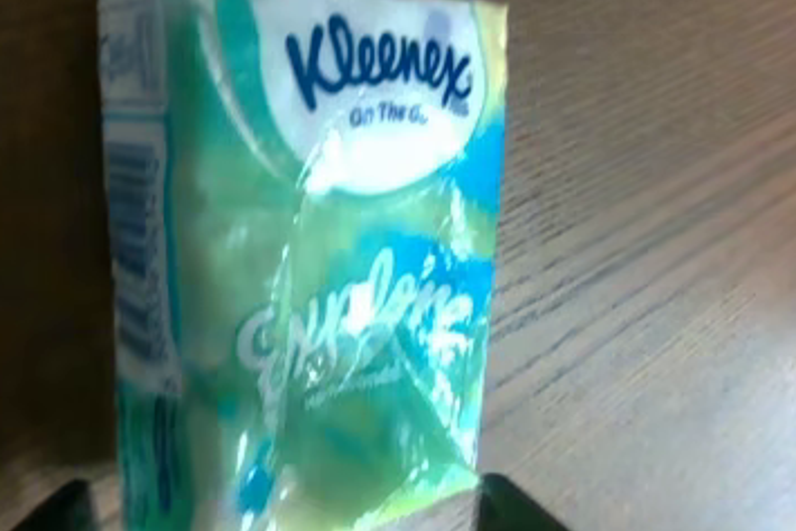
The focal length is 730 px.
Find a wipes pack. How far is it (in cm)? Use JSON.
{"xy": [301, 86], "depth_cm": 7.9}
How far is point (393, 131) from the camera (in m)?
0.087
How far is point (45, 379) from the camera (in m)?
0.100
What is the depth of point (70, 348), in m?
0.101
